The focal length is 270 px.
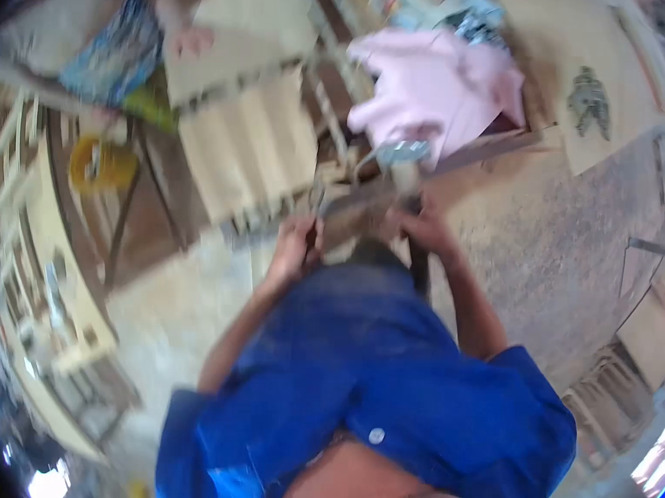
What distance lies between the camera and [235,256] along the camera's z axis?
4.339ft

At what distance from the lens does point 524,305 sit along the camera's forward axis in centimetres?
151.2

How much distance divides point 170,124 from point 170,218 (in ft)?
1.659

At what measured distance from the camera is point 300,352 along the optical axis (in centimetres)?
25.7

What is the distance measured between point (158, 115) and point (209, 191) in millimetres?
617

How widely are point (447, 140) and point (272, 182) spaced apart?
1.361ft

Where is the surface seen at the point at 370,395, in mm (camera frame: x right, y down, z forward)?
(31, 125, 200)

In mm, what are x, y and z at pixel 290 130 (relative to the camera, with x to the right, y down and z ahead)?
(-103, -287, 598)

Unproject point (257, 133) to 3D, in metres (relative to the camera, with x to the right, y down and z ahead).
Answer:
(-0.188, -0.286, 0.597)

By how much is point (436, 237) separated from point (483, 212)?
4.069ft

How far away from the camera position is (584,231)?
1.409 meters

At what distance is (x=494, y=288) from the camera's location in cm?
147.1

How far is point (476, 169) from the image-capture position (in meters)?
1.318

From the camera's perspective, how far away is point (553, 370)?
1.898 metres

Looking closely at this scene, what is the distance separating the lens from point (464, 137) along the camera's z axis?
0.470m

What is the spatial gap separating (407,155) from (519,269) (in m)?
1.590

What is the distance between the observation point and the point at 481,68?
0.404 m
